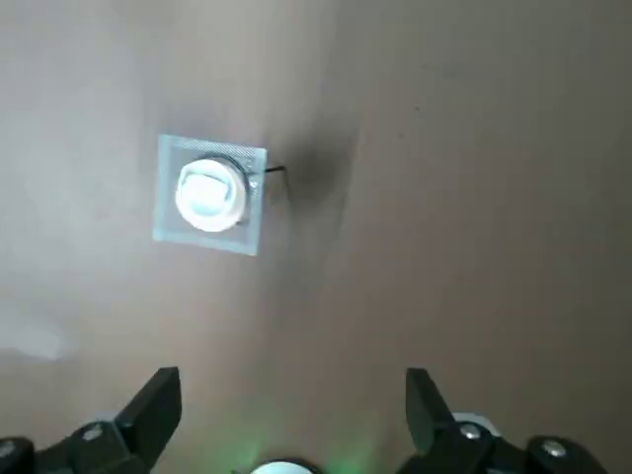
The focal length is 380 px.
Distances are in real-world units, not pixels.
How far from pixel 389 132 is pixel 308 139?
4.53 inches

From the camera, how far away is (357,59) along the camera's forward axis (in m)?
0.522

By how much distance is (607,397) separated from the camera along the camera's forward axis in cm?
59.7

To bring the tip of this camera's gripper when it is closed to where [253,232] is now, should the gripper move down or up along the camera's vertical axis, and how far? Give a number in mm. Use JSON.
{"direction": "up", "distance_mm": 62}

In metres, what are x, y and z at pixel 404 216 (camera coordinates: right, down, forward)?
(0.128, -0.032, 0.561)

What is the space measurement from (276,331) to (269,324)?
1.6cm

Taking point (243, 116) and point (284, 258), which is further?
point (284, 258)

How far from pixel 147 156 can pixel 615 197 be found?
68.0cm

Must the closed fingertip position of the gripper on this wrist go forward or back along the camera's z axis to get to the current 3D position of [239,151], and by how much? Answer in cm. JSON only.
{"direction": "forward", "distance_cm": 27.9}

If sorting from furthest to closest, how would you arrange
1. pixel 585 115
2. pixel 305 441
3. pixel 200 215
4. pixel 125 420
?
1. pixel 305 441
2. pixel 585 115
3. pixel 200 215
4. pixel 125 420

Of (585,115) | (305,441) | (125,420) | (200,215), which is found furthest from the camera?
(305,441)

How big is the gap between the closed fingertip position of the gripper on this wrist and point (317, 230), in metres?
0.424

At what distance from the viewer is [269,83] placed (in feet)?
1.761

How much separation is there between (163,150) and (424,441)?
0.418m

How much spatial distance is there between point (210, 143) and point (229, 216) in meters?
0.086

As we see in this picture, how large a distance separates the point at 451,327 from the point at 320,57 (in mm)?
443

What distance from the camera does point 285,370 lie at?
0.626 meters

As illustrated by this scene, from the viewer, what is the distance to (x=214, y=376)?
2.091ft

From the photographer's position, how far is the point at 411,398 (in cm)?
13.1

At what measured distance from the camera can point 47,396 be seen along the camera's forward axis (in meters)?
0.668

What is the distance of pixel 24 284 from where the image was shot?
0.627 meters

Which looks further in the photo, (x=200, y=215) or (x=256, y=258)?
(x=256, y=258)

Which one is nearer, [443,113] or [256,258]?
[443,113]

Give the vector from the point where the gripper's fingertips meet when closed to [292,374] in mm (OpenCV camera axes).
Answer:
(-32, 169, 471)

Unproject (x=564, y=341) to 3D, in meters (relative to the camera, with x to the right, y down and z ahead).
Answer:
(0.380, 0.158, 0.583)

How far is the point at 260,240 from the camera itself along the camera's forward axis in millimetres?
584

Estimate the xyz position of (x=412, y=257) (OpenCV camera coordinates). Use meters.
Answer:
(0.142, 0.028, 0.573)
